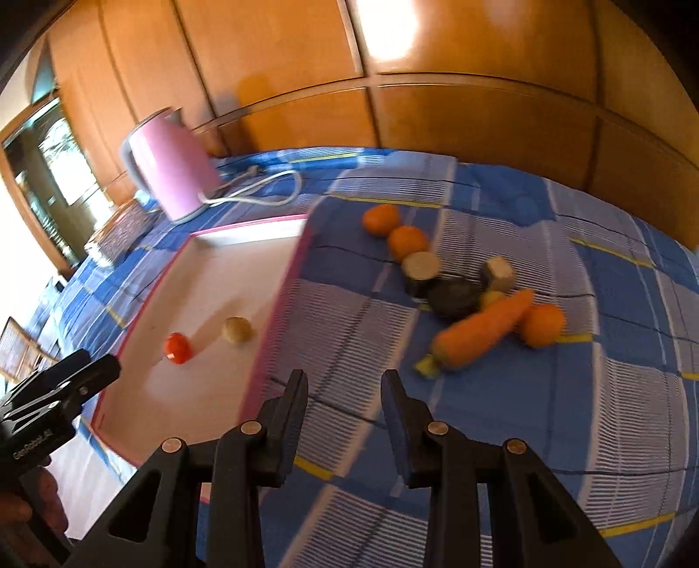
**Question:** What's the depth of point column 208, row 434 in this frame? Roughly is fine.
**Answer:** It's 7 in away.

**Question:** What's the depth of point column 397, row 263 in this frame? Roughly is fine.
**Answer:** It's 11 in away.

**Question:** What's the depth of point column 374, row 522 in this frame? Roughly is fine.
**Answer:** It's 5 in away.

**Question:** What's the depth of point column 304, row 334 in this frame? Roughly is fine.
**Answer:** It's 9 in away.

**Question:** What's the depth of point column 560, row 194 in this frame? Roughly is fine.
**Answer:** It's 11 in away.

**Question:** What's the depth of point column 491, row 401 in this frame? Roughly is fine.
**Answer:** It's 6 in away.

